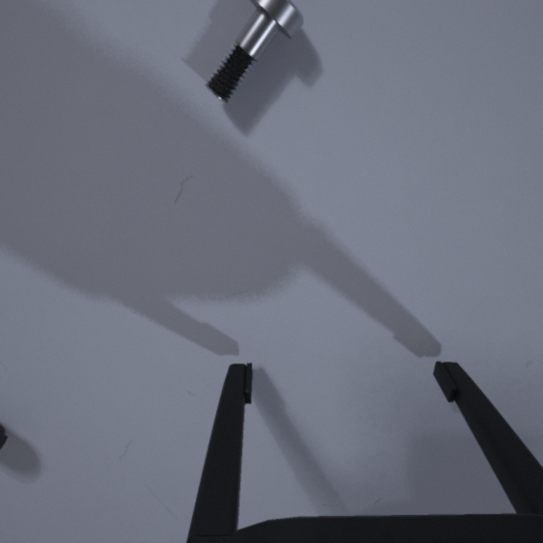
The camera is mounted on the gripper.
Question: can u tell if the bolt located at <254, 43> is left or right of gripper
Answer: Left.

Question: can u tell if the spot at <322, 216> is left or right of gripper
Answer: Left.

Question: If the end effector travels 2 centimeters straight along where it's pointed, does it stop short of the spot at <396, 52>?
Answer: Nope.

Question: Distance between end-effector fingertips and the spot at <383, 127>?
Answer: 87 millimeters.

